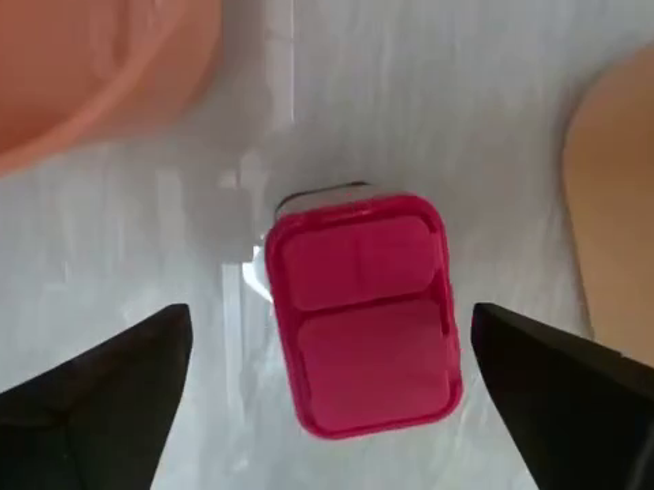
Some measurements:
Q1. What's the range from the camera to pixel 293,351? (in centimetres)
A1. 11.9

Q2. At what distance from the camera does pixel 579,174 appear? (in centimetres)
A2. 17.7

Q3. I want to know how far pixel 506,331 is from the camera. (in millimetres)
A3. 93

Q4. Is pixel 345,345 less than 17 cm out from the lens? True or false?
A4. True.

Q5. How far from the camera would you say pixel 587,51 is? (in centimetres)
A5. 19.3

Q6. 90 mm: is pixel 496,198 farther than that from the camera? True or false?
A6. True.

